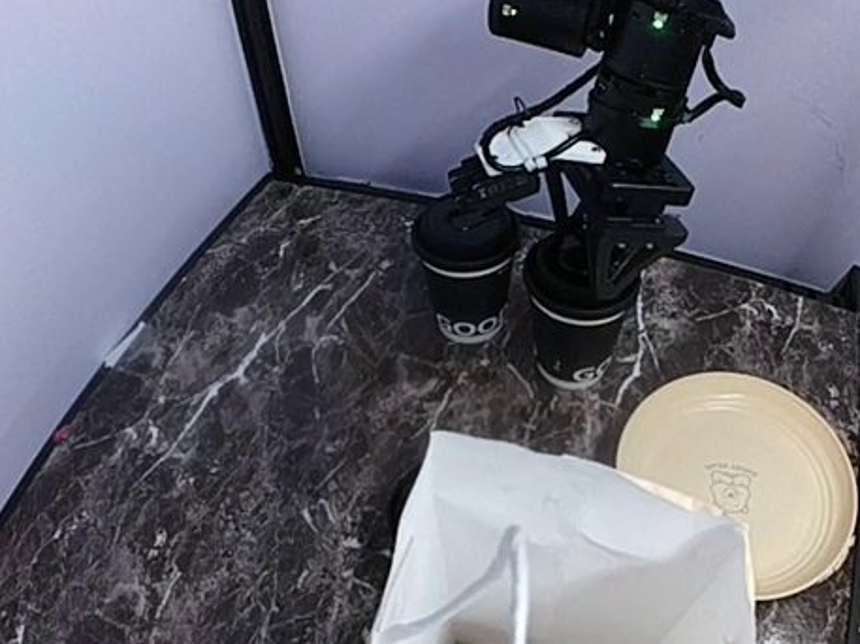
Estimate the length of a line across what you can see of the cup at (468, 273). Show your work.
Actual span ≈ 7.3 cm
Endpoints: (422, 264), (509, 281)
Span in pixels = √((509 − 422)² + (281 − 264)²) = 89 px
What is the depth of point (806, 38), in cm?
48.0
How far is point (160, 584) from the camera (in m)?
0.447
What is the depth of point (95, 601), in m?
0.435
